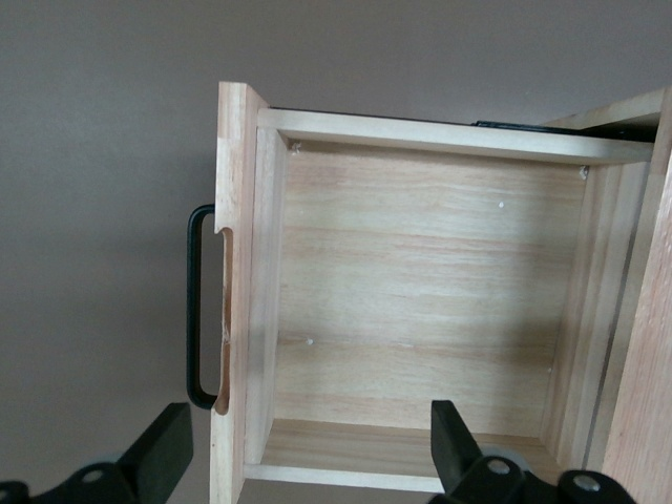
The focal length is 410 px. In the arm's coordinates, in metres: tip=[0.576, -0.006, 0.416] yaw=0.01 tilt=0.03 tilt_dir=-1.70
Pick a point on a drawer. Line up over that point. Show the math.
Drawer: at (414, 263)
Going straight down, the gripper lands at: (325, 271)
Gap right in the image ≈ 0.080 m
Gap up in the image ≈ 0.007 m
Image right, in the arm's axes = (cos(yaw), sin(yaw)) = (cos(0.01), sin(0.01)) = (1.000, 0.010)
Image up, in the arm's axes = (-sin(yaw), cos(yaw)) = (-0.010, 1.000)
Move = gap right × image right + gap up × image up = 0.080 × (1.000, 0.010) + 0.007 × (-0.010, 1.000) = (0.080, 0.008) m
New position = tip + move = (0.576, -0.006) + (0.080, 0.008) = (0.656, 0.002) m
Length of the move = √(0.080² + 0.008²) = 0.080 m
Lined up before moving (within 0.02 m)? 0.080 ≥ 0.02, so no
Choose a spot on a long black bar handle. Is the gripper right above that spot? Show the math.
Long black bar handle: at (204, 399)
Going straight down, the gripper lands at: (325, 271)
Gap right in the image ≈ -0.099 m
Gap up in the image ≈ -0.094 m
Image right, in the arm's axes = (cos(yaw), sin(yaw)) = (cos(0.01), sin(0.01)) = (1.000, 0.010)
Image up, in the arm's axes = (-sin(yaw), cos(yaw)) = (-0.010, 1.000)
Move = gap right × image right + gap up × image up = -0.099 × (1.000, 0.010) + (-0.094) × (-0.010, 1.000) = (-0.098, -0.095) m
New position = tip + move = (0.576, -0.006) + (-0.098, -0.095) = (0.478, -0.101) m
Length of the move = √((-0.098)² + (-0.095)²) = 0.136 m
Lined up (within 0.02 m)? 0.136 ≥ 0.02, so no
